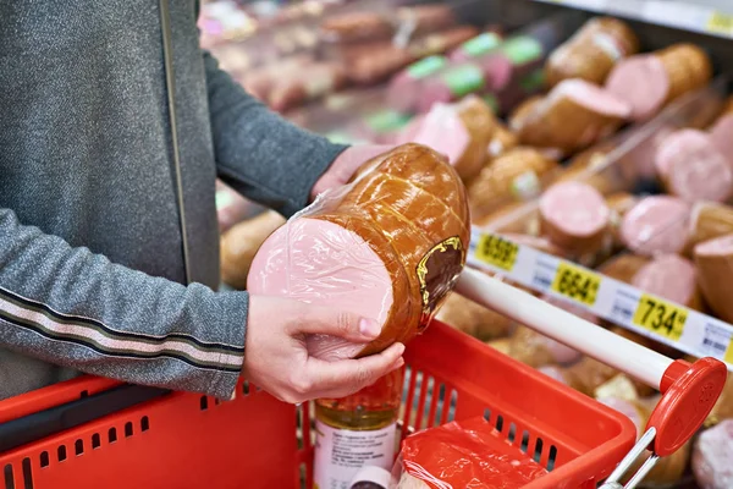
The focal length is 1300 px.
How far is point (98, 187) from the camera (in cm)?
120.6
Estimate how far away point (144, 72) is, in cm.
121.0
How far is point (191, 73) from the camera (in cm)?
129.7
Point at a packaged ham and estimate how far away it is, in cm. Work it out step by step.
Position in the image: (374, 247)
Opposite edges: (259, 294), (462, 188)
Size in the image = √((462 - 259)² + (294 - 188)²) = 229 px
Physical size ≈ 19.8 cm
Depth = focal length × physical size / size in the image = 1300 × 19.8 / 229 = 112.4 cm
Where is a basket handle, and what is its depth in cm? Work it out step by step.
Position in the image: (617, 353)
Opposite edges: (463, 273), (707, 412)
Size in the image = √((707 - 463)² + (412 - 273)²) = 281 px
Physical size ≈ 24.4 cm
Depth = focal length × physical size / size in the image = 1300 × 24.4 / 281 = 112.9 cm
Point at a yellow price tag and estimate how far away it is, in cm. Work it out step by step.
Position in the image: (660, 317)
Opposite edges: (637, 307), (683, 327)
Size in the image = √((683 - 637)² + (327 - 307)²) = 50 px
Physical size ≈ 5.7 cm
Depth = focal length × physical size / size in the image = 1300 × 5.7 / 50 = 148.2 cm
